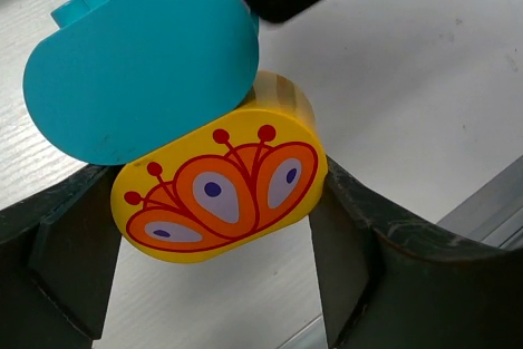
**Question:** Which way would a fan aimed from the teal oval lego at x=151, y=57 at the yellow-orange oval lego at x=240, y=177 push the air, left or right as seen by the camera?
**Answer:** Right

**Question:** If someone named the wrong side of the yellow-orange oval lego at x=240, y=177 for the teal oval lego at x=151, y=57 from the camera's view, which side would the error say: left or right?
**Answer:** Right

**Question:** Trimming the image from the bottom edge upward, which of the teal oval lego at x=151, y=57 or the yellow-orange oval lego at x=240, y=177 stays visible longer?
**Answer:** The teal oval lego

